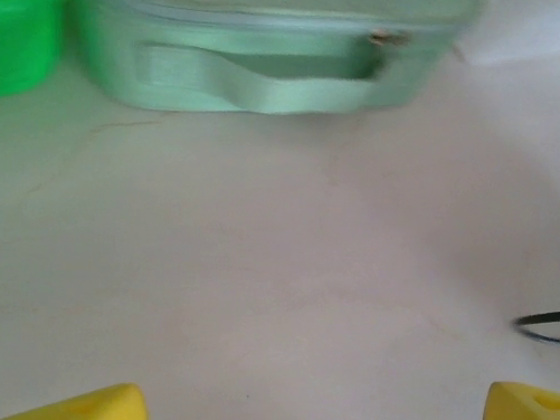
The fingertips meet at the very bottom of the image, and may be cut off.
How far is the fingertip position from the pale green case at 191,43 in cm? Answer in a sentence.
The pale green case at 191,43 sits 21.0 cm from the gripper's fingertips.
to reach the green basket at 6,17 the gripper should move how much each direction in its frame
Measure in cm. Answer in a sentence.
Getting the fingertips onto the green basket at 6,17 requires moving 13.0 cm to the left, 7.8 cm up and 13.6 cm forward.
